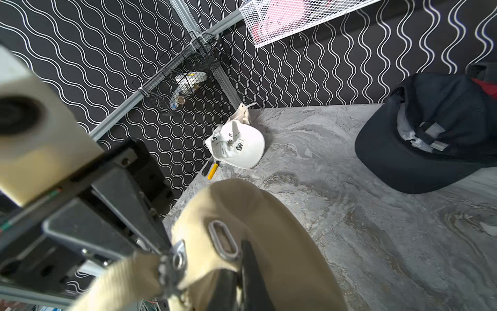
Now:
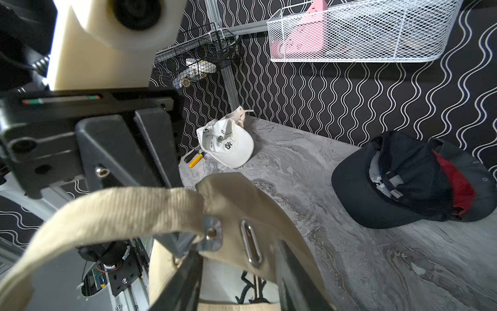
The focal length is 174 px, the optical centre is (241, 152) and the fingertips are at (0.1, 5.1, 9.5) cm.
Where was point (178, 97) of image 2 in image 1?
[136, 144]
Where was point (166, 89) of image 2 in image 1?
[122, 144]
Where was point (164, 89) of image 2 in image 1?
[120, 145]
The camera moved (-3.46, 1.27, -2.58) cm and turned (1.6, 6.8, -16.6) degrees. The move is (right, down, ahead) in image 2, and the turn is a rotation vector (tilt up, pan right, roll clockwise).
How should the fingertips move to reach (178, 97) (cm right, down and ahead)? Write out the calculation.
In image 1: (136, 144)
Lens distortion: small
Corrected for the turn = (136, 144) rotated by (-1.6, -6.8, 16.6) degrees = (113, 113)
Parallax in x = 113 − 178 = -65 px
Pixels from centre = 113 − 241 = -128 px
Depth = (focal length × move right − pixels from centre × move ahead) / parallax = (174 × (-3.46) − (-128) × (-2.58)) / (-65) = (-602.04 − 330.24) / (-65) = -932.28 / (-65) = 14.3 cm
Right of the camera ≈ -5.1 cm
Down from the camera ≈ -4.2 cm
Offset = (right, down, depth) − fingertips = (-5.1, -4.2, 14.3) − (0.1, 5.1, 9.5) = (-5.2, -9.3, 4.8) cm
Is that point where the fingertips would close? no
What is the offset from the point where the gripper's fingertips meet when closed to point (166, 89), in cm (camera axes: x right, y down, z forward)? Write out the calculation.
In image 1: (122, 144)
Lens distortion: small
Corrected for the turn = (122, 144) rotated by (-1.6, -6.8, 16.6) degrees = (97, 108)
Parallax in x = 97 − 166 = -69 px
Pixels from centre = 97 − 241 = -144 px
Depth = (focal length × move right − pixels from centre × move ahead) / parallax = (174 × (-3.46) − (-144) × (-2.58)) / (-69) = (-602.04 − 371.52) / (-69) = -973.56 / (-69) = 14.1 cm
Right of the camera ≈ -6.1 cm
Down from the camera ≈ -4.7 cm
Offset = (right, down, depth) − fingertips = (-6.1, -4.7, 14.1) − (0.1, 5.1, 9.5) = (-6.2, -9.8, 4.6) cm
Is that point where the fingertips would close? no
